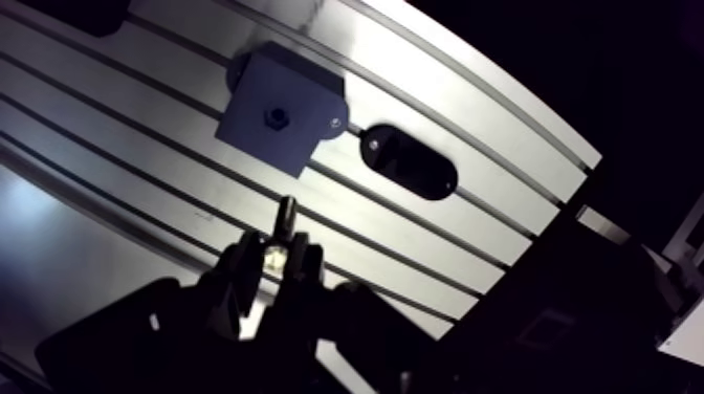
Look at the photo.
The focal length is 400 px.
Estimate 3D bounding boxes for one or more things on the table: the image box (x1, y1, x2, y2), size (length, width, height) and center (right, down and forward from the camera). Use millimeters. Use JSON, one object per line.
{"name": "black plastic part", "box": [360, 125, 458, 200], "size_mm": [99, 43, 18], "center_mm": [53, -33, 372]}

